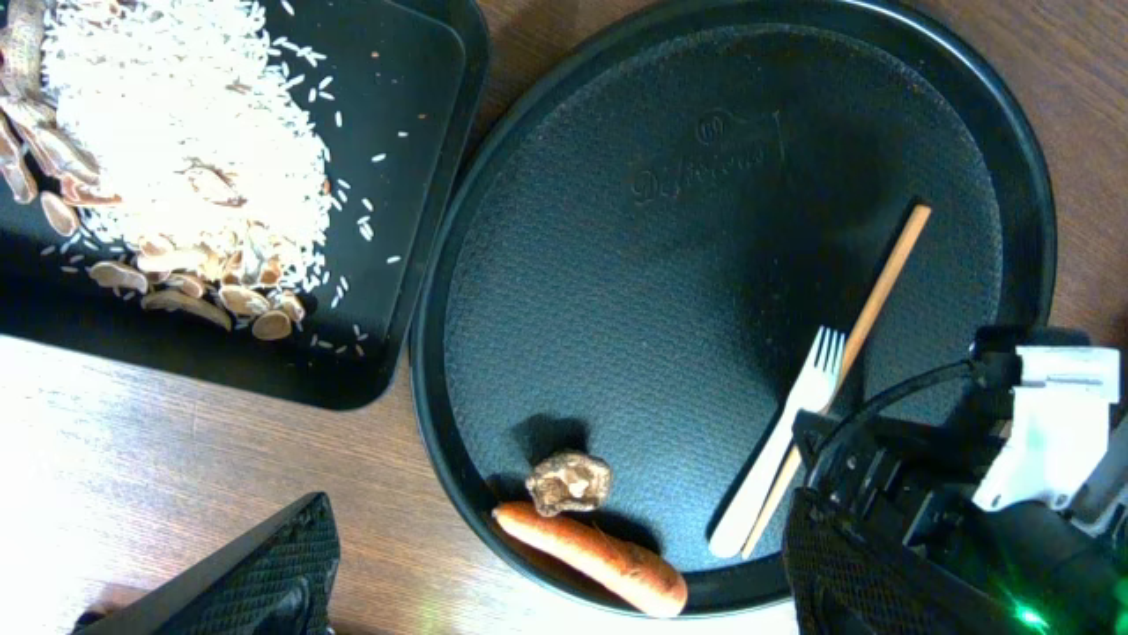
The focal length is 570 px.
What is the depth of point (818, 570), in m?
0.084
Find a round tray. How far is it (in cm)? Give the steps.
Pixel: (695, 182)
Edges: (478, 533), (948, 33)
Size in pixels = √((948 - 478)² + (533 - 33)²) = 686 px
Physical size ≈ 35.1 cm
Distance from the camera = focal length · physical size / size in pixels = 570 · 35.1 / 686 = 29.2 cm
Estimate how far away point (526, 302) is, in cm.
29.9
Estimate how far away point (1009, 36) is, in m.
0.298
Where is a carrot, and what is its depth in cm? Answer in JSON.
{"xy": [608, 558], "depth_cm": 33.2}
